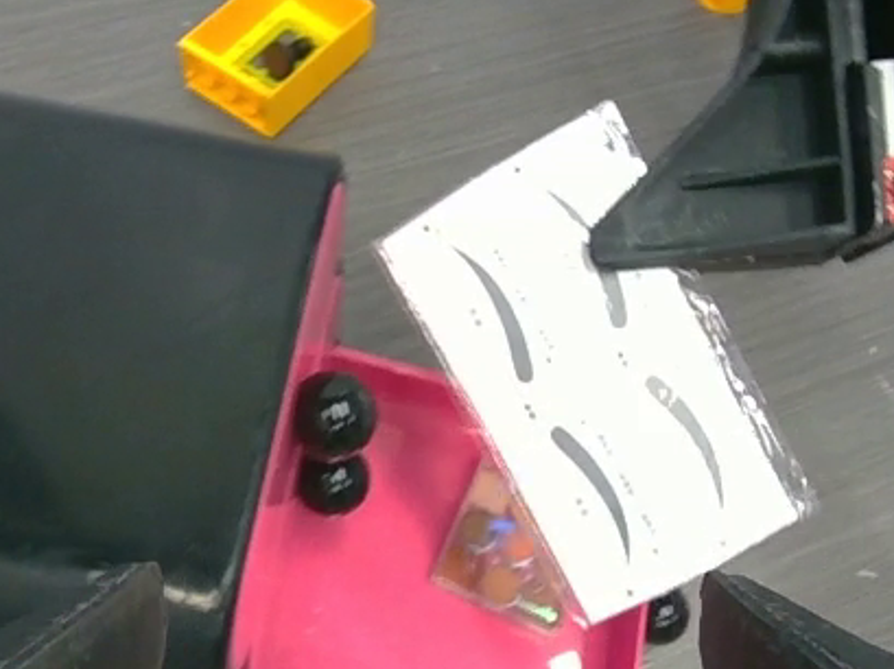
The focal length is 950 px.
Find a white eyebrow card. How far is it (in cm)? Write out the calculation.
Position in the image: (584, 357)
Endpoints: (486, 433), (710, 306)
Size in the image = √((710 − 486)² + (433 − 306)²) = 257 px
Real size ≈ 8.4 cm
Depth = focal length × real size ÷ size in the image = 950 × 8.4 ÷ 257 = 31.1 cm
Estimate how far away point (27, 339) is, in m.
0.280
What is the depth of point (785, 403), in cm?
52.2
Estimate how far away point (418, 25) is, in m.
0.594
